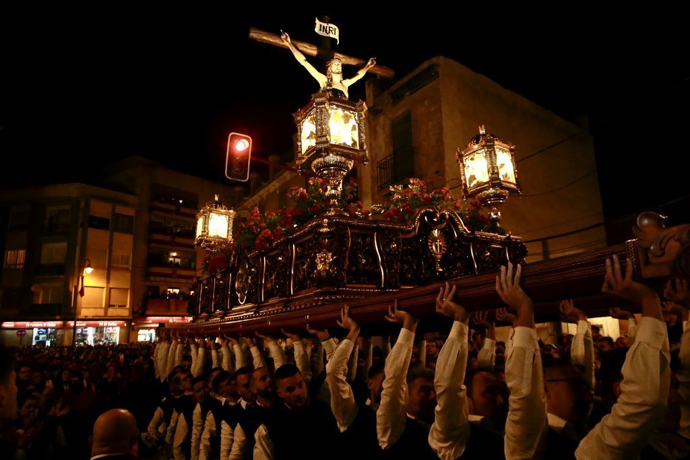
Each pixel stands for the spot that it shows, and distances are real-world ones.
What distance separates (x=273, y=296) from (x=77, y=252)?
3182cm

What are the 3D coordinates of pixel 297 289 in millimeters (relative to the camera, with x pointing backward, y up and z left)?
(-5004, -640, 513)

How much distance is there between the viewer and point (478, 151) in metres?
5.73

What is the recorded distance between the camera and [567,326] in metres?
8.80

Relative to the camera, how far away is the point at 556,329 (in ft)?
30.7

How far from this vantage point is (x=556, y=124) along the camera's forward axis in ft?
47.4

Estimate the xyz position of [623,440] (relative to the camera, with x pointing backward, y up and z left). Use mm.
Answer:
(-1592, -725, -957)

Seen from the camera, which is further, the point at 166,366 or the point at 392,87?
the point at 392,87

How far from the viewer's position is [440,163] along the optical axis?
11.9 meters

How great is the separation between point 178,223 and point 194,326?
3340cm

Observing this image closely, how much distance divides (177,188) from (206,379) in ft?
116

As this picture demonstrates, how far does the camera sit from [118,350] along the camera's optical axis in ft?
67.7

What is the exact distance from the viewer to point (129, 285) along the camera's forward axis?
34.3 meters

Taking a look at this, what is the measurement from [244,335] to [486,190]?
3.41m

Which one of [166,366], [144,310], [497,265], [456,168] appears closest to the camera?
[497,265]

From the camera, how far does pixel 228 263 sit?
304 inches

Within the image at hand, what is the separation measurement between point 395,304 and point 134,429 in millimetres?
1891

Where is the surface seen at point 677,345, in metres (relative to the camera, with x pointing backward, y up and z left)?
(-3.30, -0.82, -2.37)

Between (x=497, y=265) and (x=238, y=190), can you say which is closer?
(x=497, y=265)

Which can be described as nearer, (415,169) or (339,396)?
(339,396)

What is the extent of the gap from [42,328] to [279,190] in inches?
852

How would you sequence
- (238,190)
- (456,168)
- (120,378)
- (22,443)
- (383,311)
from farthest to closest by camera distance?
(238,190)
(456,168)
(120,378)
(22,443)
(383,311)

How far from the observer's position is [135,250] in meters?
35.5
